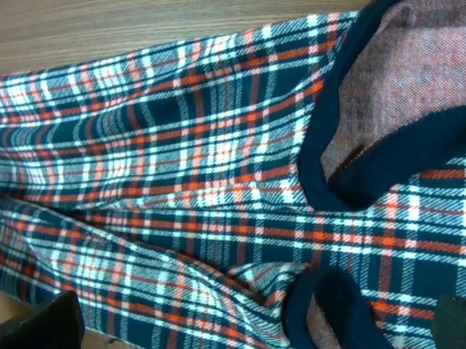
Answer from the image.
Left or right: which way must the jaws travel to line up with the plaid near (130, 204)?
left
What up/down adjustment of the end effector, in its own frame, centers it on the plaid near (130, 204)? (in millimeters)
53 millimeters down
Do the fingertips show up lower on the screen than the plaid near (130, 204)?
yes
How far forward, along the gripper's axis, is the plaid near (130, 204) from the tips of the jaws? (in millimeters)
152 millimeters
